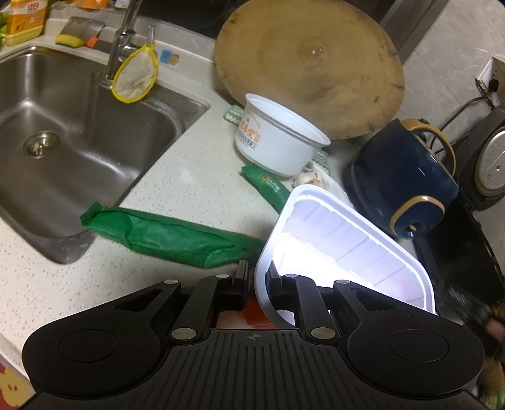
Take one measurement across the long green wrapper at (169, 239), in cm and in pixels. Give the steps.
True span ≈ 3.6 cm
Edges: (165, 259), (175, 218)
Span in pixels = sqrt((175 - 165)^2 + (259 - 218)^2) = 42 px
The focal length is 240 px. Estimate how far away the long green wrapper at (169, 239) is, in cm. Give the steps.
Depth = focal length * true span / span in pixels = 240 * 3.6 / 42 = 20.6 cm
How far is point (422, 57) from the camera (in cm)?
34.9
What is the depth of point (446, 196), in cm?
31.3
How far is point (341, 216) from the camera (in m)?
0.19
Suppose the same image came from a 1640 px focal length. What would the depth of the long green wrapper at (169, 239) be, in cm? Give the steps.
Depth = focal length * true span / span in pixels = 1640 * 3.6 / 42 = 140.6 cm
